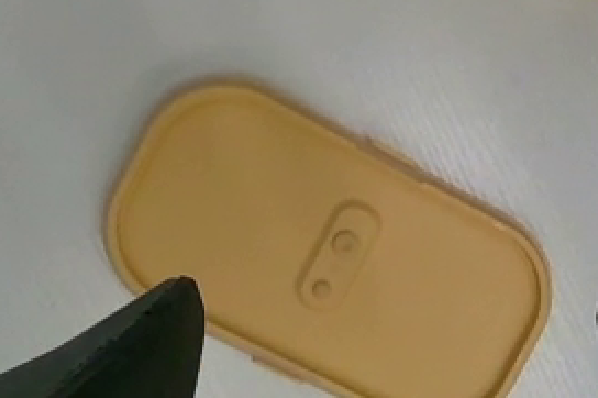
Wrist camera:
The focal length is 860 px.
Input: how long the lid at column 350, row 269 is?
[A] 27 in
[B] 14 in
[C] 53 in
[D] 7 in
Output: [D]
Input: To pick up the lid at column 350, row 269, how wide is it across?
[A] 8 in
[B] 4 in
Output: [B]
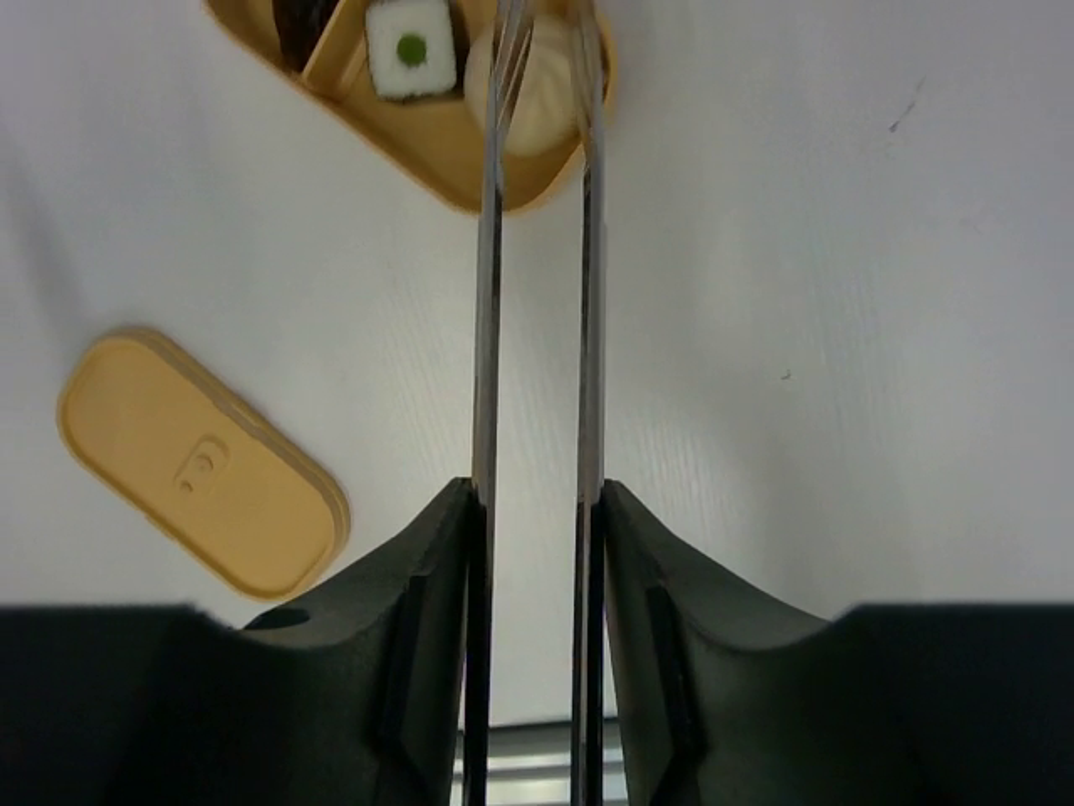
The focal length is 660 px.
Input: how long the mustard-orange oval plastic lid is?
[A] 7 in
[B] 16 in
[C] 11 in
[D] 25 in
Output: [A]
